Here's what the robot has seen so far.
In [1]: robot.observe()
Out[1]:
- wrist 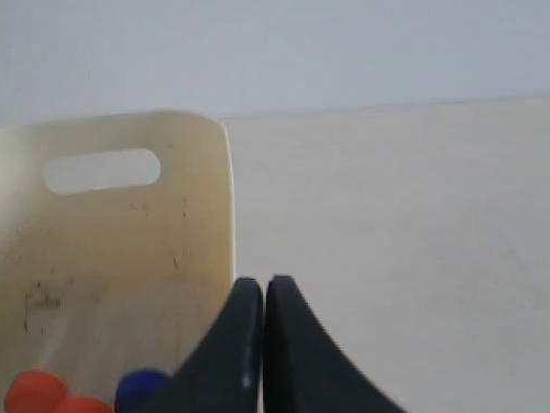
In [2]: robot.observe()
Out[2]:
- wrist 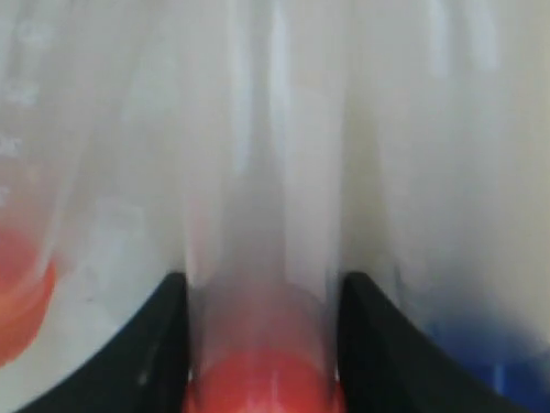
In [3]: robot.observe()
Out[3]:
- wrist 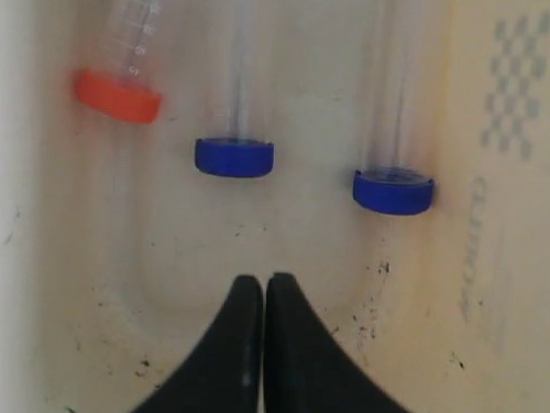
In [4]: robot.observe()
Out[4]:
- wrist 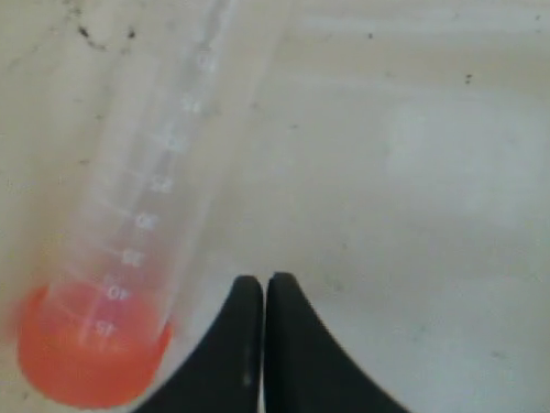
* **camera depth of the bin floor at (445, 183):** 129 millimetres
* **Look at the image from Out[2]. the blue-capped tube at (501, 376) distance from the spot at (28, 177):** 108 millimetres
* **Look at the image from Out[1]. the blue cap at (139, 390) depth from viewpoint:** 305 millimetres
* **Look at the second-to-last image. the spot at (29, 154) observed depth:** 194 millimetres
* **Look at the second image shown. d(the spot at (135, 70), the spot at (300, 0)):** 34 millimetres
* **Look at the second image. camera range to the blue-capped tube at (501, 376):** 122 millimetres
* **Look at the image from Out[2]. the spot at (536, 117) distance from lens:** 105 millimetres
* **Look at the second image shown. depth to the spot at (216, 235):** 114 millimetres
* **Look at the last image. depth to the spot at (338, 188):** 132 millimetres
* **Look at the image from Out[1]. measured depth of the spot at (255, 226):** 487 millimetres
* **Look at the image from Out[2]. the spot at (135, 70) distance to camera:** 102 millimetres
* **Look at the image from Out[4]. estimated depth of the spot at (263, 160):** 133 millimetres
